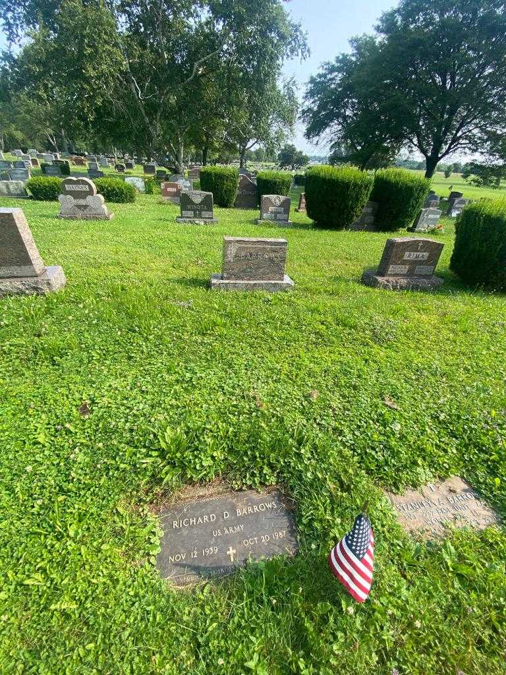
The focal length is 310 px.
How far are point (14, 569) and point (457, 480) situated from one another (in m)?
3.31

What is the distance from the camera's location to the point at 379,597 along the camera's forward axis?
1810 millimetres

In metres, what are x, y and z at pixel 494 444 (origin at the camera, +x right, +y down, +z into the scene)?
(2.30, 1.02, 2.91)

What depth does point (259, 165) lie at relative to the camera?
75125 mm

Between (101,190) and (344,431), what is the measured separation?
15609 mm

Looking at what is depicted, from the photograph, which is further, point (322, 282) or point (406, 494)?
point (322, 282)

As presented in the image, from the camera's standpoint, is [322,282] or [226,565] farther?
[322,282]

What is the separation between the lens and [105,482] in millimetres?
2311

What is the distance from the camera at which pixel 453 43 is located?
19.6m

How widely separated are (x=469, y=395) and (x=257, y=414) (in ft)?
8.03

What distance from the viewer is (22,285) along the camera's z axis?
4523 mm

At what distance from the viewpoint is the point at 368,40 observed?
93.1ft

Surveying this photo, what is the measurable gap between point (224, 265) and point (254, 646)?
15.8 feet

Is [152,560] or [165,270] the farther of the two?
[165,270]

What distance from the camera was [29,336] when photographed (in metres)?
3.72

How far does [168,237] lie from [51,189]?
8676mm

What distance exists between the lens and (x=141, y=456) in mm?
2486

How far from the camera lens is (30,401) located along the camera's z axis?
113 inches

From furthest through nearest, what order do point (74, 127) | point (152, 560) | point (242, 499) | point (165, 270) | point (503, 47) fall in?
1. point (74, 127)
2. point (503, 47)
3. point (165, 270)
4. point (242, 499)
5. point (152, 560)

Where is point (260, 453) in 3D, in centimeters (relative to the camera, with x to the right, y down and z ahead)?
(7, 100, 263)

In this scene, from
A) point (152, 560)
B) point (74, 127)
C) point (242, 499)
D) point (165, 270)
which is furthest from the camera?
point (74, 127)

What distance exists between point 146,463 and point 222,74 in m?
27.7

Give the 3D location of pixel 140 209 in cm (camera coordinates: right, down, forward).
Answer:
(-479, -544, 1302)
